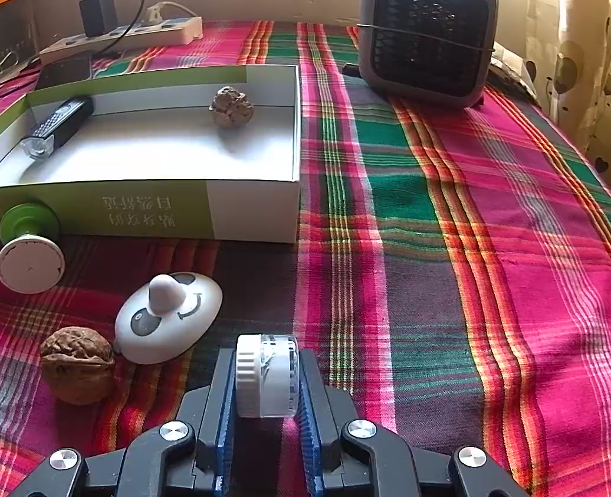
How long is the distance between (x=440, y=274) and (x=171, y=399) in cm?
12.8

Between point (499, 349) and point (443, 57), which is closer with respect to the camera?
point (499, 349)

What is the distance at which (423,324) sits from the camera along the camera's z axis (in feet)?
0.47

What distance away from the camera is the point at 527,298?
157 millimetres

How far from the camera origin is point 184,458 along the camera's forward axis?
0.07m

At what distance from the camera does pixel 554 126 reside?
32.8 centimetres

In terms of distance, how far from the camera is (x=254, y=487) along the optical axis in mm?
96

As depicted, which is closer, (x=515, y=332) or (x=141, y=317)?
(x=141, y=317)

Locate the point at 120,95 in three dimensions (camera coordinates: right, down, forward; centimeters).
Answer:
(-14.3, -12.5, 24.4)

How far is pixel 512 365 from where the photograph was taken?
12.9 cm

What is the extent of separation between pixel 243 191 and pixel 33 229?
0.340 ft

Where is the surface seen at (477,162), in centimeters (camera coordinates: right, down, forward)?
(12.5, -6.2, 23.7)

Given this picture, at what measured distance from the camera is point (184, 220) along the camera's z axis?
15.6 centimetres

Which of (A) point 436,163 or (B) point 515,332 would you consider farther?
(A) point 436,163

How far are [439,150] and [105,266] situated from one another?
0.22 m

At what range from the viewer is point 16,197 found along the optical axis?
139 mm

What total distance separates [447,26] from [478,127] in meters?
0.09
